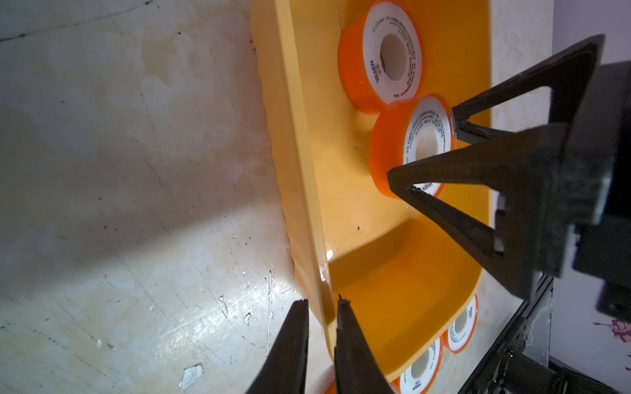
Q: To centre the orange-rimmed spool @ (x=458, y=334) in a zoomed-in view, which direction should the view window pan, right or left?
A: Right
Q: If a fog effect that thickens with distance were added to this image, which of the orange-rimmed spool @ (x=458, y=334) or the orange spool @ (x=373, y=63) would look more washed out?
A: The orange-rimmed spool
